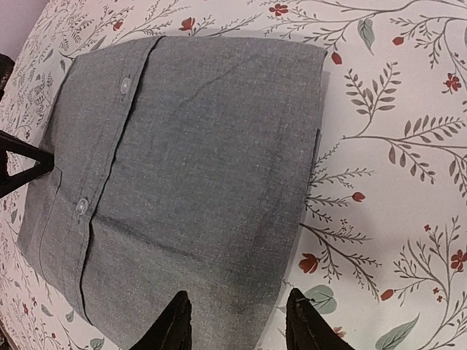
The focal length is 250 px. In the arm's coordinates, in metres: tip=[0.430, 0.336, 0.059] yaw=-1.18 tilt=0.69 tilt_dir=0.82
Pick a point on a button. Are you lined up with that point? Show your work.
Button: at (82, 207)
Where the gripper would land if lowered straight down: (263, 276)
Offset right in the picture: about -0.151 m
Offset up in the picture: about 0.042 m
Picture right, in the arm's axes = (cos(yaw), sin(yaw)) = (cos(-1.18), sin(-1.18)) = (0.381, -0.925)
Picture up, in the arm's axes = (-sin(yaw), cos(yaw)) = (0.925, 0.381)
Move = offset right * picture right + offset up * picture up = -0.151 * (0.381, -0.925) + 0.042 * (0.925, 0.381) = (-0.019, 0.156) m
Goal = tip + move = (0.430, 0.336) + (-0.019, 0.156) = (0.411, 0.492) m
Distance to move = sqrt((-0.019)^2 + 0.156^2) = 0.157 m
Lined up (within 0.02 m)? 0.157 >= 0.02, so no
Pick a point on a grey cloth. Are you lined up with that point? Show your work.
Grey cloth: at (180, 138)
Where the gripper would land if lowered straight down: (263, 276)
Offset right in the picture: about -0.050 m
Offset up in the picture: about 0.086 m
Picture right, in the arm's axes = (cos(yaw), sin(yaw)) = (cos(-1.18), sin(-1.18)) = (0.381, -0.925)
Picture up, in the arm's axes = (-sin(yaw), cos(yaw)) = (0.925, 0.381)
Move = offset right * picture right + offset up * picture up = -0.050 * (0.381, -0.925) + 0.086 * (0.925, 0.381) = (0.060, 0.079) m
Goal = tip + move = (0.430, 0.336) + (0.060, 0.079) = (0.490, 0.415) m
Distance to move = sqrt(0.060^2 + 0.079^2) = 0.099 m
Lined up (within 0.02 m)? 0.099 >= 0.02, so no
